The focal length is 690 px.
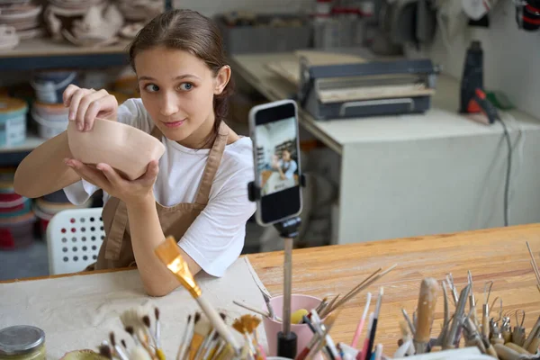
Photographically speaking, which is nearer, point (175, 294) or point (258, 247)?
point (175, 294)

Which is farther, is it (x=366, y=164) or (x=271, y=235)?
(x=271, y=235)

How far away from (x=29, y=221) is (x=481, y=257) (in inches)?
80.7

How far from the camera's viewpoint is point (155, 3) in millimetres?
2752

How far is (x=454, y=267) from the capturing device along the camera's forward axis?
1.37m

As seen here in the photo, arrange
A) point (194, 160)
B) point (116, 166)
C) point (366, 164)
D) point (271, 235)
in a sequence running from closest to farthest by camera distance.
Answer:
point (116, 166), point (194, 160), point (366, 164), point (271, 235)

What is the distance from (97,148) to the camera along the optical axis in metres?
1.08

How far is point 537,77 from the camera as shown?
242 centimetres

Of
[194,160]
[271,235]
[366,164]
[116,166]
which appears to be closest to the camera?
[116,166]

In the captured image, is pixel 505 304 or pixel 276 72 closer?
pixel 505 304

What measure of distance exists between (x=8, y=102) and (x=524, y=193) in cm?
197

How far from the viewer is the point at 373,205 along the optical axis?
2.21 m

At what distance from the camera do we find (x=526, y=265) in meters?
1.39

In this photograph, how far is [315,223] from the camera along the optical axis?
273 centimetres

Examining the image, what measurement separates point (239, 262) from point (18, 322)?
0.42 meters

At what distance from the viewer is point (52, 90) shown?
272 centimetres

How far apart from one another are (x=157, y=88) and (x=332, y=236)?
1248 millimetres

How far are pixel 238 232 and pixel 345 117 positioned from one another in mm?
1088

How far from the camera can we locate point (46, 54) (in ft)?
8.71

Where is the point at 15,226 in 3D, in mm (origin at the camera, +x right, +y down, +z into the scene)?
(-1047, 191, 2852)

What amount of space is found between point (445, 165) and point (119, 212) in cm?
121

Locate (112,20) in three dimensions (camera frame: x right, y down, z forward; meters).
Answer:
(-0.62, -0.63, 2.72)

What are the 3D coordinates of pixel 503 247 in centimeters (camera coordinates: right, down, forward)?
(49, 14, 146)
